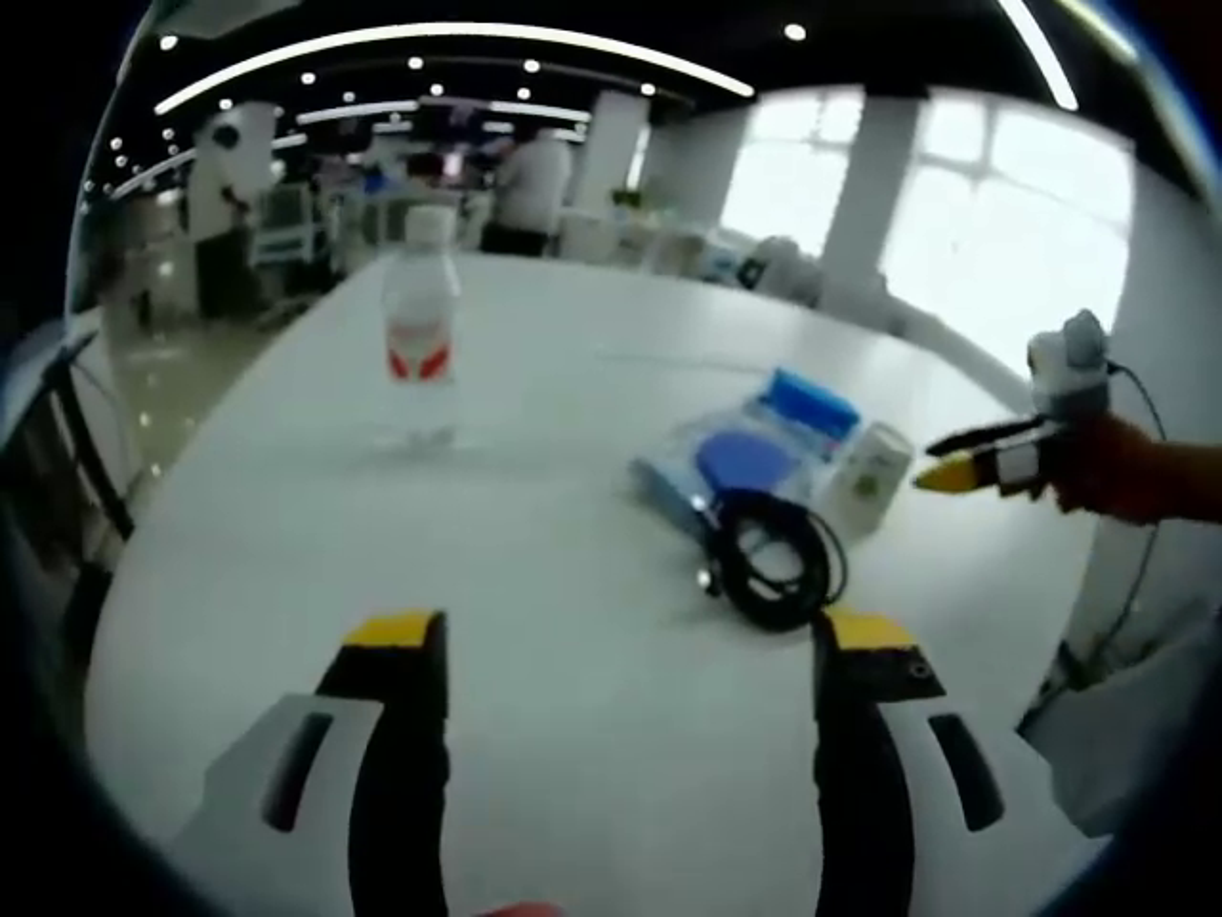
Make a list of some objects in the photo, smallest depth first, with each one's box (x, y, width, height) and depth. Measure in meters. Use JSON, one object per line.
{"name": "clear plastic bottle", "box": [384, 206, 76, 239], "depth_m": 0.213}
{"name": "coiled black cable", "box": [693, 489, 155, 143], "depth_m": 0.280}
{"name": "white cup", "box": [827, 422, 88, 111], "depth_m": 0.298}

